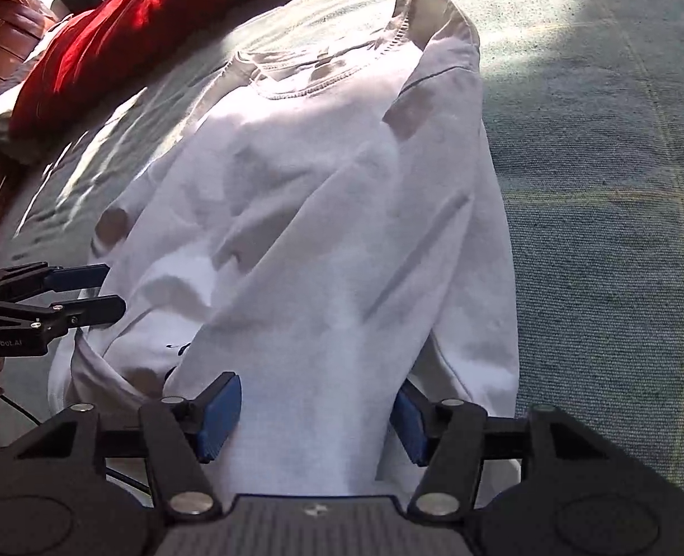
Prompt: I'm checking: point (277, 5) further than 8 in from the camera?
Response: Yes

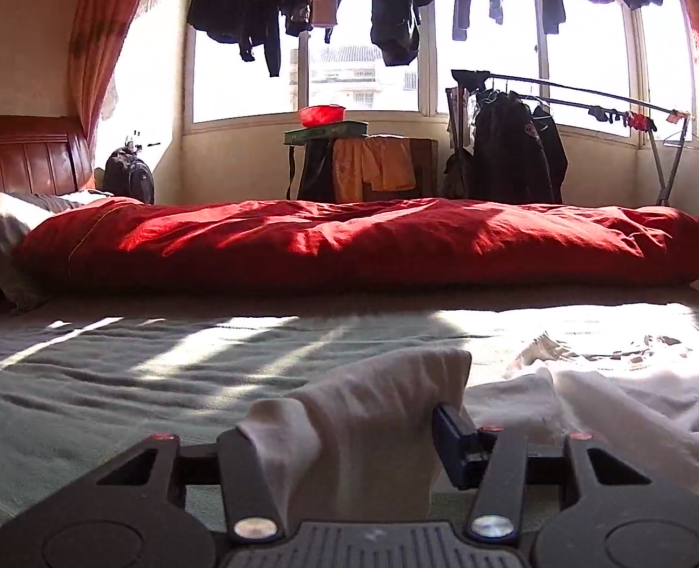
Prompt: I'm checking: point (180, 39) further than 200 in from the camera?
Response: No

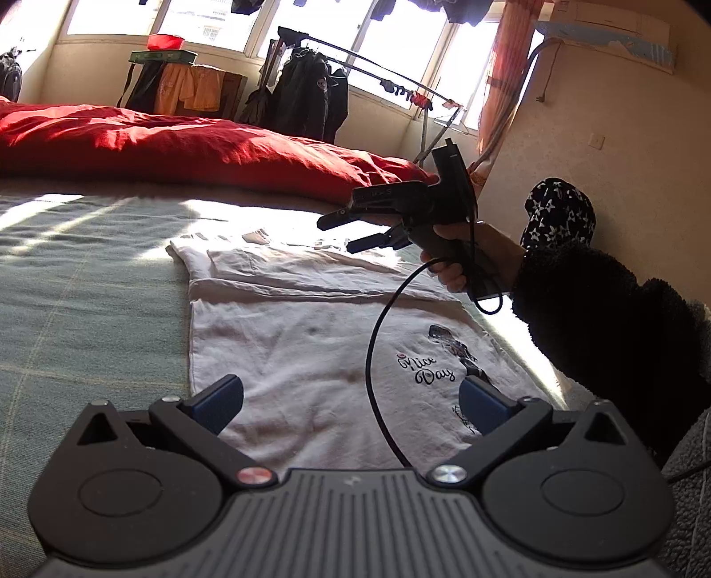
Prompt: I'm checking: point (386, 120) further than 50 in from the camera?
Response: Yes

